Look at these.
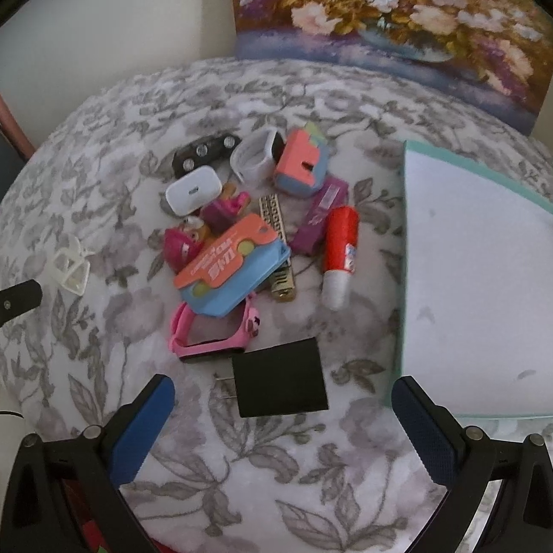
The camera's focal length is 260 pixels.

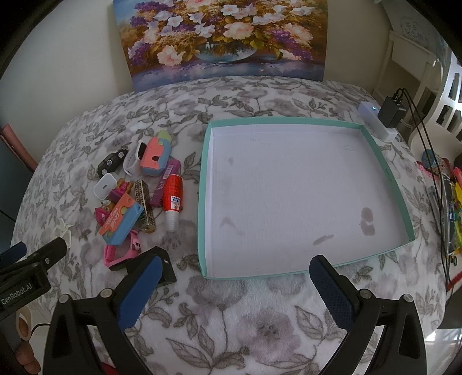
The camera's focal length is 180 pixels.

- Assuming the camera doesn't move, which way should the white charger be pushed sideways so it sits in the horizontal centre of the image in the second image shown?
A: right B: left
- B
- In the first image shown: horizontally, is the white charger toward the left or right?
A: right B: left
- B
